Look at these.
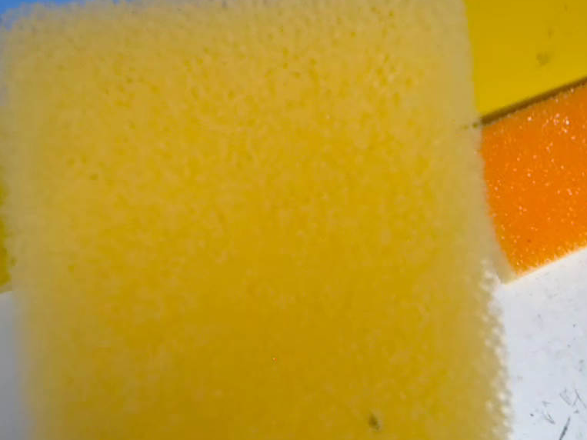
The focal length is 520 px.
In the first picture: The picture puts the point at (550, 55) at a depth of 28.0 cm.
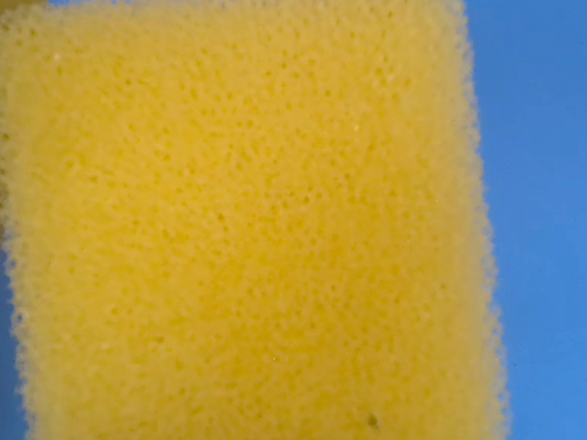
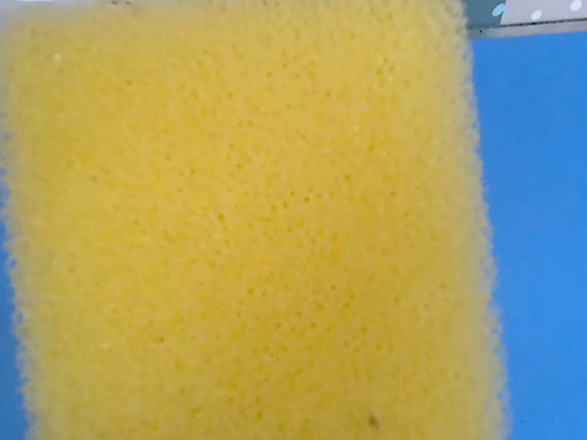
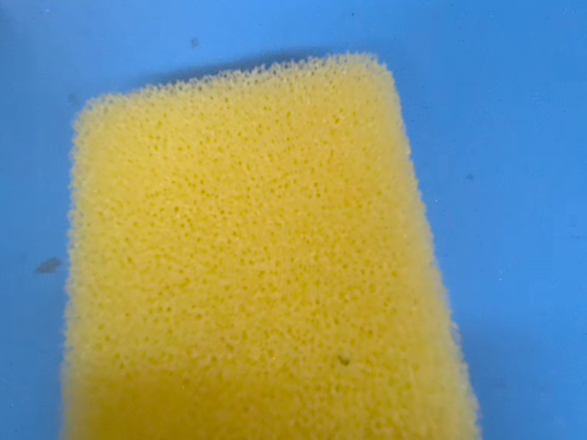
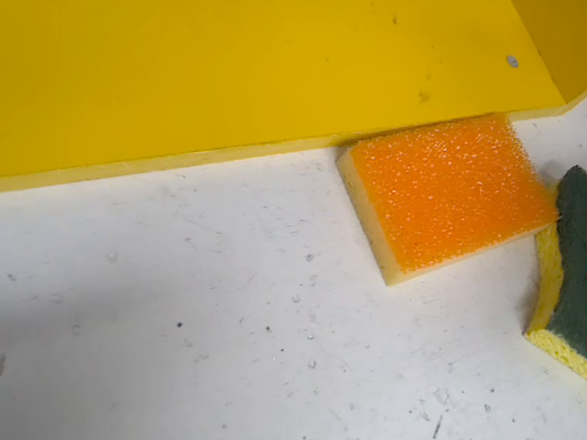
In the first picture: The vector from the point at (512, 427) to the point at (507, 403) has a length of 1.0 cm.
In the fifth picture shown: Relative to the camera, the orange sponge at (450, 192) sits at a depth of 27.8 cm.
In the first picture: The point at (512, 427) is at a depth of 23.6 cm.
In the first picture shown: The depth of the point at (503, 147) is 25.5 cm.
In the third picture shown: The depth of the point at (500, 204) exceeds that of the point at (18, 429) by 2.7 cm.
